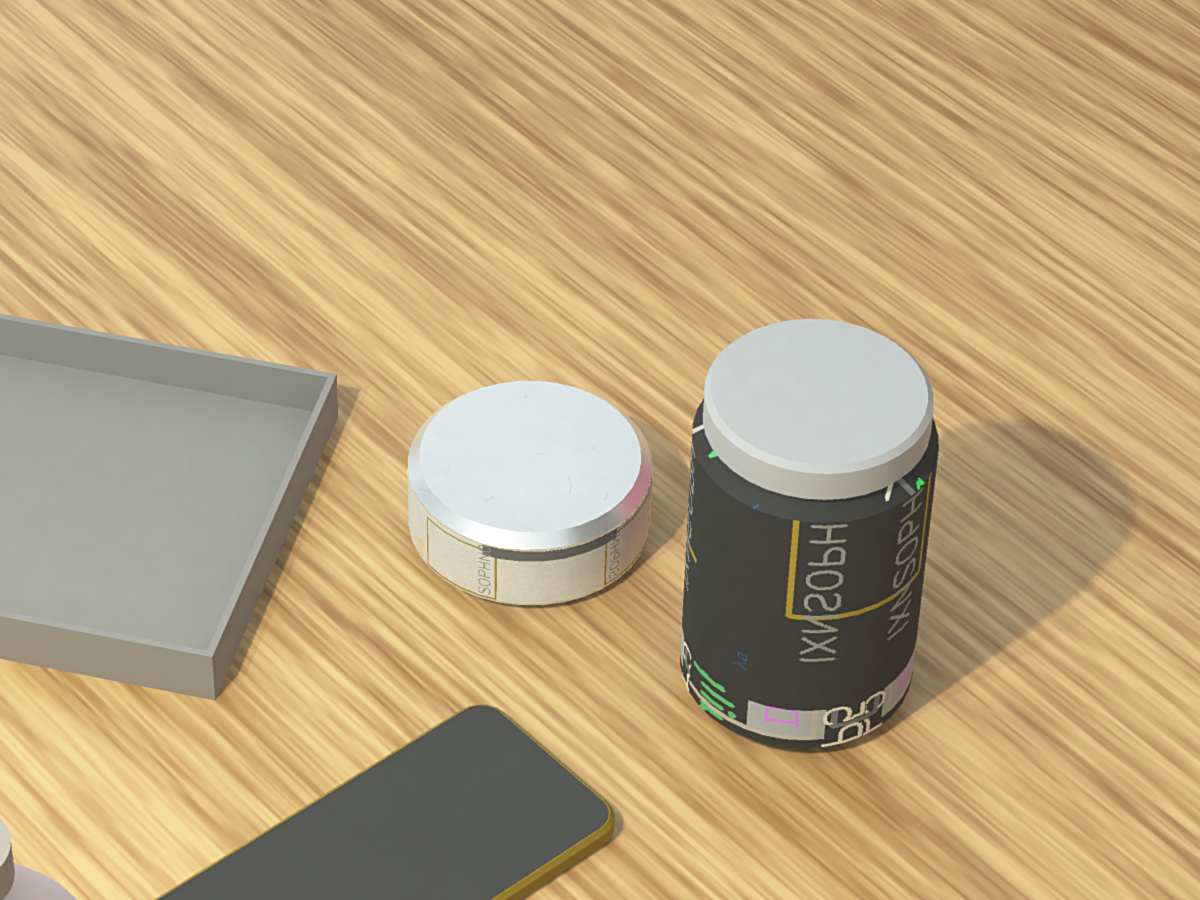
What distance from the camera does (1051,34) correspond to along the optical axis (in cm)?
152.1

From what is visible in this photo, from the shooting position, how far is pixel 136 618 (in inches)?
49.63

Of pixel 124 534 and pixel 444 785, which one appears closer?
pixel 444 785

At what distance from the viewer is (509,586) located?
1262 mm

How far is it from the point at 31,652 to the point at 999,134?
46.2 centimetres

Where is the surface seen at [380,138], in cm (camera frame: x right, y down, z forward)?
(-8.7, -12.3, 146.1)

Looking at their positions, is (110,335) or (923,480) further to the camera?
(110,335)

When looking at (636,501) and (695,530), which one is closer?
(695,530)

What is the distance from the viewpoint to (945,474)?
1.33 metres

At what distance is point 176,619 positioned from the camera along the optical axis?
1261 mm

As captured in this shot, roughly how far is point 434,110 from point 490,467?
248 mm

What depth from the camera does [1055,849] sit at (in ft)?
3.93

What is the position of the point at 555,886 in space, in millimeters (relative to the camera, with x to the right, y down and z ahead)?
(-14, 140, 1182)

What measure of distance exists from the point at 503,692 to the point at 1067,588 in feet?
0.67

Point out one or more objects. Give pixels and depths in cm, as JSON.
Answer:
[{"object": "can", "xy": [529, 492], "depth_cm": 126.4}]

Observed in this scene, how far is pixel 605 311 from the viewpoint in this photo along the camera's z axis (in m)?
1.39

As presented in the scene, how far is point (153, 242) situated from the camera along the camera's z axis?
141.1 centimetres

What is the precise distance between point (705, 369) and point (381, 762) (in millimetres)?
233
